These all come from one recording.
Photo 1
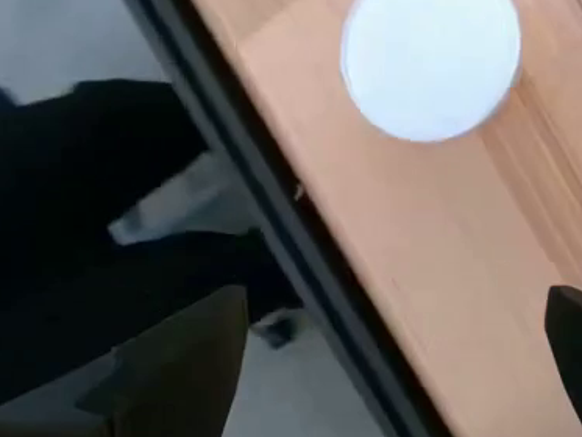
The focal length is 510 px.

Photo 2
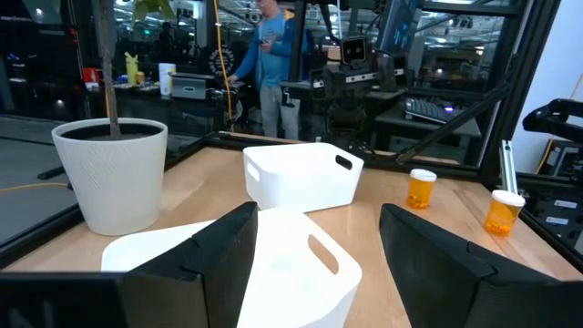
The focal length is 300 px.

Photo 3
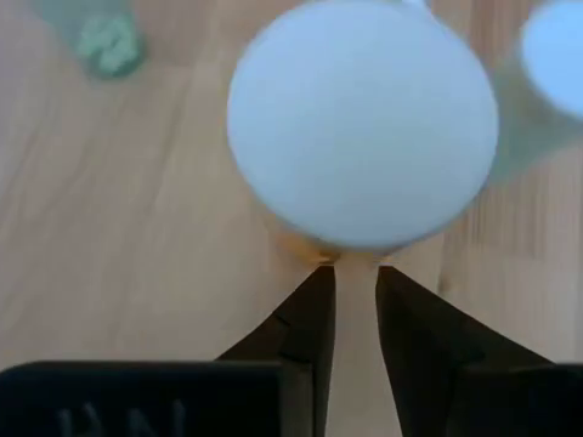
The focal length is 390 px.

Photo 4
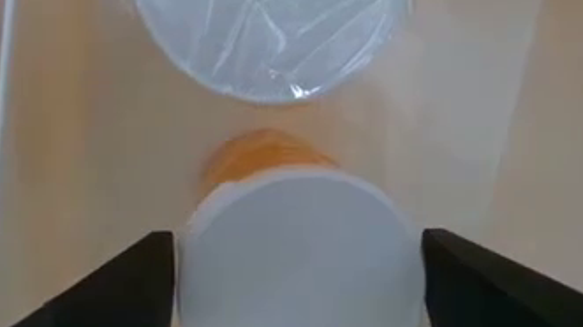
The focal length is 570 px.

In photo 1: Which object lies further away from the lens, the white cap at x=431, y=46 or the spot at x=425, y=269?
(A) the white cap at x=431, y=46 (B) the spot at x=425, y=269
B
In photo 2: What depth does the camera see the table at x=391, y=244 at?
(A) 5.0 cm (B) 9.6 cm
B
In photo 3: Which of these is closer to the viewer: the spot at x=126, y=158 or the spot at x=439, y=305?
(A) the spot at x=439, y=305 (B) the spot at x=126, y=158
A
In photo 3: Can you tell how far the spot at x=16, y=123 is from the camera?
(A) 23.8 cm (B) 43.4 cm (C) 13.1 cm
C
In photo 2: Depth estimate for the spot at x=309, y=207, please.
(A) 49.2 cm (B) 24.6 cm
A
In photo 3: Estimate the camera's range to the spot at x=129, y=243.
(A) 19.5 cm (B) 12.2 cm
B
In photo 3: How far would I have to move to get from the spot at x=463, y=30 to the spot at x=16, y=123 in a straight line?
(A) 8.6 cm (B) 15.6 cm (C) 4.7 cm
B
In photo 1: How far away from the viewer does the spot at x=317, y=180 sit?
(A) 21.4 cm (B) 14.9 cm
A
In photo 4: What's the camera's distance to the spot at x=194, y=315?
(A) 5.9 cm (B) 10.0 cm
B
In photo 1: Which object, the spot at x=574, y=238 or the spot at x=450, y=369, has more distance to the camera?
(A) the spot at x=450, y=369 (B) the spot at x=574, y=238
A
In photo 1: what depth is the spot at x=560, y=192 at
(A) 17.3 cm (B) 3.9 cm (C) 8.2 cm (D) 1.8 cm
A
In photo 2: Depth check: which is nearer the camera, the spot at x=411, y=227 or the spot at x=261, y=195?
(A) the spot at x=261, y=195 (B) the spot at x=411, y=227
B
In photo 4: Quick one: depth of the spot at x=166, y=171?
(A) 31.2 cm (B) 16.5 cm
B
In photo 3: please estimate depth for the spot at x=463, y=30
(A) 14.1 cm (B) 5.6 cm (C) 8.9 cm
A
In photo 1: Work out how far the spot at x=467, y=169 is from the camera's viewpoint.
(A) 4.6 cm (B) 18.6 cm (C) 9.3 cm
B
